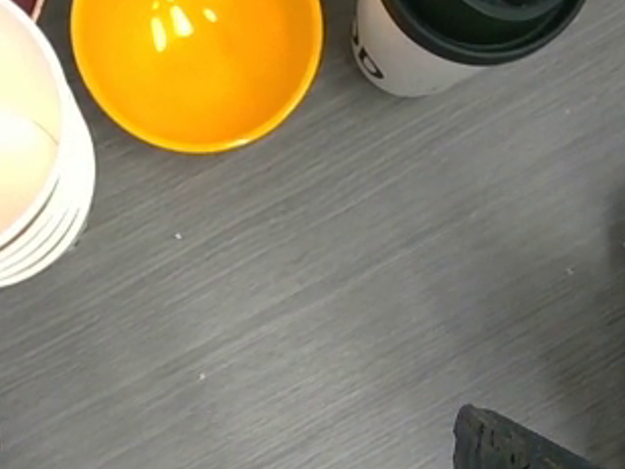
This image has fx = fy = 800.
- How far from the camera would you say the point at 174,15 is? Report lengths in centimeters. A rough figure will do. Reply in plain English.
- The depth of the point at 174,15 is 39cm.
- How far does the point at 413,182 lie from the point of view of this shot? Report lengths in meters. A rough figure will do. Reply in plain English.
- Measured from the camera, the point at 413,182 is 0.43m away.
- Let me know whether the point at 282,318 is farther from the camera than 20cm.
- Yep
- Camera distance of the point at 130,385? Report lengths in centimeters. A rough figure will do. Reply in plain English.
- The distance from the camera to the point at 130,385 is 40cm.
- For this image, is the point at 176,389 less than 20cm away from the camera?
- Nope
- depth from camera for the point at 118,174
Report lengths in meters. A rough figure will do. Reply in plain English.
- The point at 118,174 lies at roughly 0.41m from the camera.
